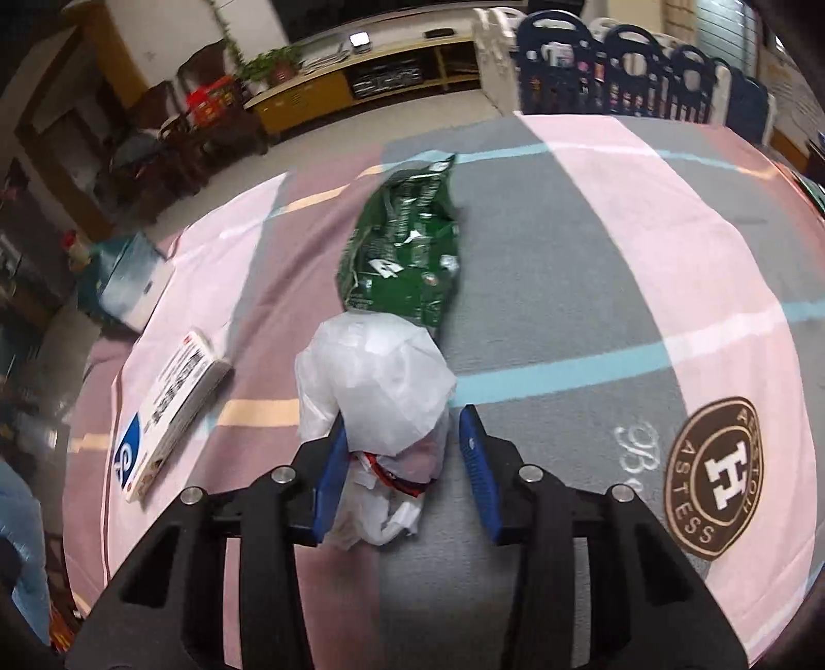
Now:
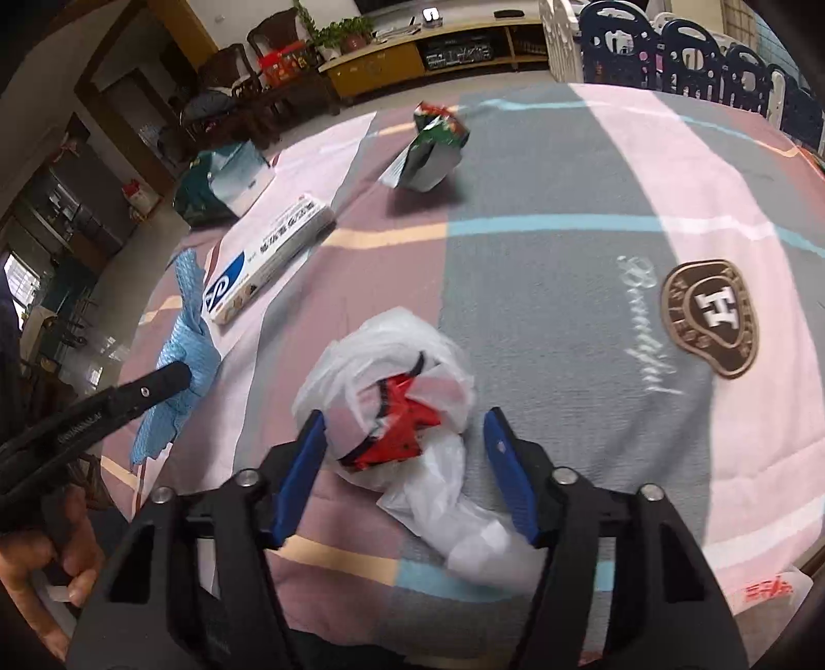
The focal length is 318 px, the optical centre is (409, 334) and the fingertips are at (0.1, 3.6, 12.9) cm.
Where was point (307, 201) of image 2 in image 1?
[193, 347]
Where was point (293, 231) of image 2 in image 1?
[182, 398]
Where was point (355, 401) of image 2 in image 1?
out of view
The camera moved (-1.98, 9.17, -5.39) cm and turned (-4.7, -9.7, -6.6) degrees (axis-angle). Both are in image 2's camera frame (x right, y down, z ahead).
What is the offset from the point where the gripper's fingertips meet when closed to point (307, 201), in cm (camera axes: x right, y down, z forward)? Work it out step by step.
In image 1: (193, 347)
Lens distortion: too large to triangulate
Estimated depth ≈ 24.3 cm
Right of the camera ≈ -8.6 cm
Down from the camera ≈ -11.3 cm
From the fingertips = (right, down, depth) − fingertips = (-8.6, -11.3, 24.3) − (0.1, 3.6, 12.9) = (-8.7, -14.9, 11.4) cm
If I closed now, would that point be between the fingertips? no
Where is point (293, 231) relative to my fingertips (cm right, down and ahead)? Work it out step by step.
In image 1: (182, 398)
Lens distortion: too large to triangulate
Estimated depth ≈ 23.1 cm
Right of the camera ≈ -9.2 cm
Down from the camera ≈ -8.1 cm
From the fingertips = (right, down, depth) − fingertips = (-9.2, -8.1, 23.1) − (0.1, 3.6, 12.9) = (-9.3, -11.7, 10.2) cm
If I closed now, would that point be between the fingertips? no
